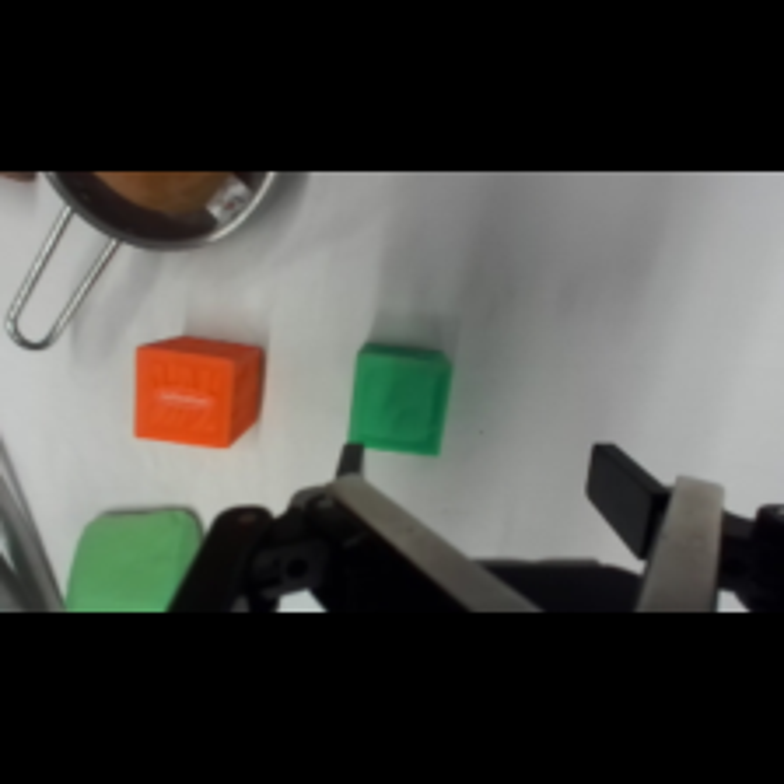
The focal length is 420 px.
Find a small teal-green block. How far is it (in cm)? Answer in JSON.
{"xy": [404, 397], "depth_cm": 23.1}
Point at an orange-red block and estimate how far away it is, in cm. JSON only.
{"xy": [197, 390], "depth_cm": 23.2}
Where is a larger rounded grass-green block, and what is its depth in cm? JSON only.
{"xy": [131, 558], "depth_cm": 28.0}
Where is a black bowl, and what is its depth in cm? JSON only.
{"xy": [159, 197], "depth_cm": 23.2}
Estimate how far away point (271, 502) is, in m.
0.303
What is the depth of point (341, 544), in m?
0.097
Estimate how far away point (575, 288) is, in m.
0.270
